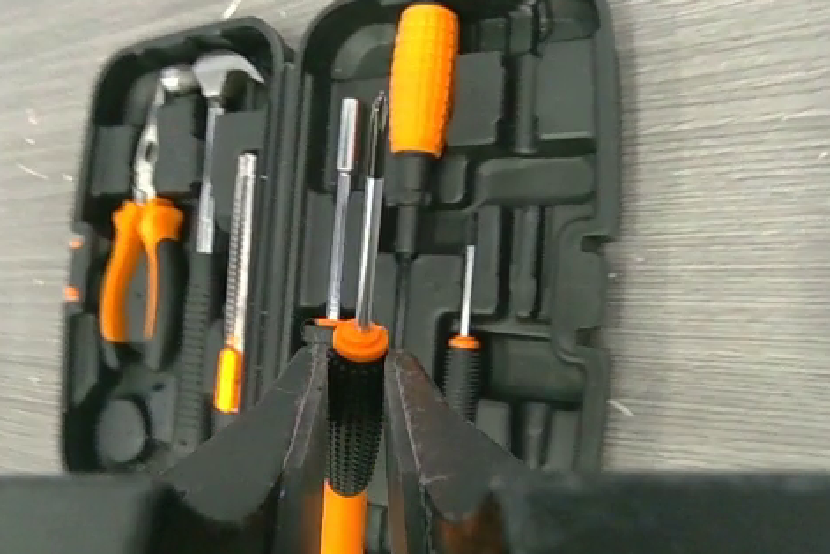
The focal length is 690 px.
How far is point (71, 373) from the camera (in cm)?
39.0
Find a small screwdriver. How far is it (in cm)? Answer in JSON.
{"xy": [358, 351], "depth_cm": 13.7}
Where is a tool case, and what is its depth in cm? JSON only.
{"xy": [529, 159], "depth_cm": 28.0}
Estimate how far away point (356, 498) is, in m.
0.167
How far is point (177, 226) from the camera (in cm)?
37.6
